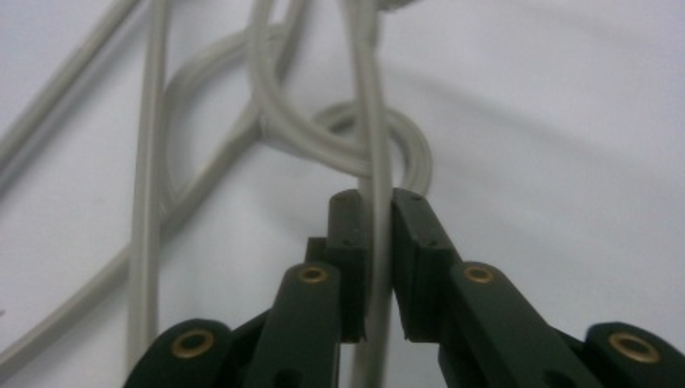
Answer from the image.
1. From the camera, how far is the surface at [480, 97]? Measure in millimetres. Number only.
177
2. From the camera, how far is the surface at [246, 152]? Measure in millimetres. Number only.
169
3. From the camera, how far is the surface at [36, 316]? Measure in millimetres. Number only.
144
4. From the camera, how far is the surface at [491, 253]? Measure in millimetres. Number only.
148
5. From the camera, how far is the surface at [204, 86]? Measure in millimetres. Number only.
184
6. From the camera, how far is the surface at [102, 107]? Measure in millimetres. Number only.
181
